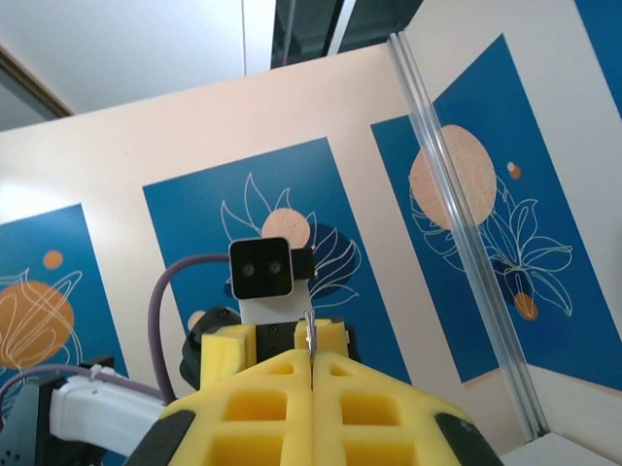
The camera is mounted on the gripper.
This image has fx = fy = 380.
What is the depth value of the spot at (332, 142)? (in cm) Roughly is fine. Reply in plain English.
Relative to the camera, the spot at (332, 142) sits at a depth of 87cm.
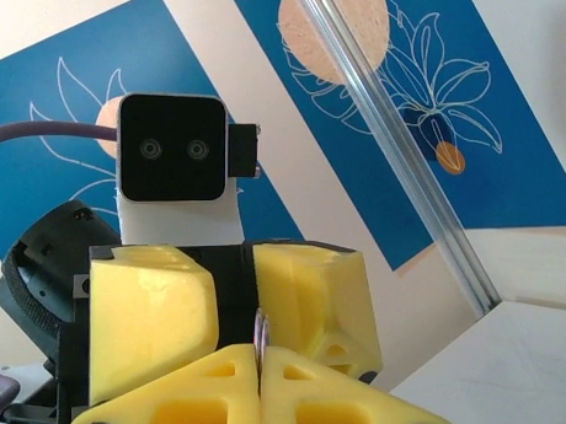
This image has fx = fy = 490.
What is the depth value of the spot at (39, 15)? (in cm) Roughly is fine. Reply in plain English.
Relative to the camera, the spot at (39, 15) sits at a depth of 71cm.
